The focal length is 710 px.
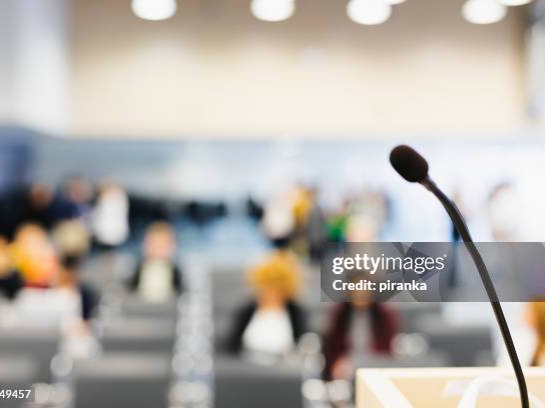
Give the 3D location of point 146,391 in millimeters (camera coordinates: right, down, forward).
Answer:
(-541, 808, 3049)

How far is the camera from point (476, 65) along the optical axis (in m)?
9.39

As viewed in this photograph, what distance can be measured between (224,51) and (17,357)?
6358 mm

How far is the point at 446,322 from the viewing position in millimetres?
4766

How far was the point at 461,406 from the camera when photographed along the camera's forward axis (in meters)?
1.04

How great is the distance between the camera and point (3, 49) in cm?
698

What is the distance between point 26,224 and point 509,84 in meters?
6.69

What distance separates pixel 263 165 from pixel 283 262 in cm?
633

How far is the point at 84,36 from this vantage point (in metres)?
9.12

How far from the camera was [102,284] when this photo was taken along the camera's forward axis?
6.87 meters

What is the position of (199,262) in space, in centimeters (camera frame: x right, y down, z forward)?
(-113, 91, 1100)

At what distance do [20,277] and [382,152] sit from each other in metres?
5.80

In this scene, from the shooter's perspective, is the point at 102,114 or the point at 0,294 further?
the point at 102,114

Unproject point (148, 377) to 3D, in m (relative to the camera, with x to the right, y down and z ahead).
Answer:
(-0.54, 0.75, 3.07)

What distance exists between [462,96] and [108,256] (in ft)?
16.9

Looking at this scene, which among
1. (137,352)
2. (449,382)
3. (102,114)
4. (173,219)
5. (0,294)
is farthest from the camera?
(173,219)

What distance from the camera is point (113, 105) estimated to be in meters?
9.19

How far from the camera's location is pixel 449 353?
13.3 ft

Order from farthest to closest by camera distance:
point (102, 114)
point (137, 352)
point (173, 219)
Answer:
point (173, 219) → point (102, 114) → point (137, 352)

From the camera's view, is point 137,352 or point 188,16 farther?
point 188,16

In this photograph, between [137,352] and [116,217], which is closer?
[137,352]

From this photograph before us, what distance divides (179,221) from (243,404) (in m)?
7.94

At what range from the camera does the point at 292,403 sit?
305 cm
